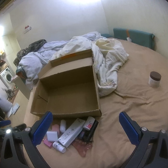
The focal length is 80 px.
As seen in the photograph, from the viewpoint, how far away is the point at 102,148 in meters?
0.184

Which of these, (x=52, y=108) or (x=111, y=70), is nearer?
(x=52, y=108)

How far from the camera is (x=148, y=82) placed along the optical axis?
31.6cm

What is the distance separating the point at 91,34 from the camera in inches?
35.33

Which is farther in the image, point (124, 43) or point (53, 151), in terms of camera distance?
point (124, 43)

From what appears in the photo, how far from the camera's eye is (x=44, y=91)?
389 millimetres

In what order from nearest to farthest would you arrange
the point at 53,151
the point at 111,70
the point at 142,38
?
the point at 53,151 < the point at 111,70 < the point at 142,38

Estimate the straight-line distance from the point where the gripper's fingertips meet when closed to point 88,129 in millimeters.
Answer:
152

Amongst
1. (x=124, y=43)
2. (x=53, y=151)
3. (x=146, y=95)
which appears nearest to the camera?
(x=53, y=151)

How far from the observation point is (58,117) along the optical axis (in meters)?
0.287

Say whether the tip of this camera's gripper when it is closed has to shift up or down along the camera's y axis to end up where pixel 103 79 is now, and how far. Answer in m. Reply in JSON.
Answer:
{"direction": "up", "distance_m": 0.070}

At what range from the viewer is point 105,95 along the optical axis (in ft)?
1.128

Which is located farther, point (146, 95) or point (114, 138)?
point (146, 95)

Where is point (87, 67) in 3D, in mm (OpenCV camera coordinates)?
(15, -68, 318)

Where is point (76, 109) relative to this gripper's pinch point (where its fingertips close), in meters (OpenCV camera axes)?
(-0.038, 0.066, 0.203)

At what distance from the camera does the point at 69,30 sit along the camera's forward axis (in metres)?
1.432

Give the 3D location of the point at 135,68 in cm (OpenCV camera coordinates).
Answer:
(34.2, -11.0, 44.2)

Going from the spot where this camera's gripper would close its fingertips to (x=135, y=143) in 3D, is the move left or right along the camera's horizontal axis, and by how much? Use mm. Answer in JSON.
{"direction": "right", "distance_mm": 46}

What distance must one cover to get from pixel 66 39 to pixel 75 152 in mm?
1862

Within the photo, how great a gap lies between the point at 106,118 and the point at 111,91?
0.413 ft

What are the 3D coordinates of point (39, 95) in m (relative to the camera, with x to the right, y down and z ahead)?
(-0.221, 0.051, 0.348)

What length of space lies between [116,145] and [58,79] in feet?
1.214

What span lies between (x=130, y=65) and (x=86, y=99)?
1.319 ft

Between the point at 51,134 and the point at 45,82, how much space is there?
0.262 m

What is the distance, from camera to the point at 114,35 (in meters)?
1.321

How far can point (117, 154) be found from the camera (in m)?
0.153

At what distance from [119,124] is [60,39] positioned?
1.827m
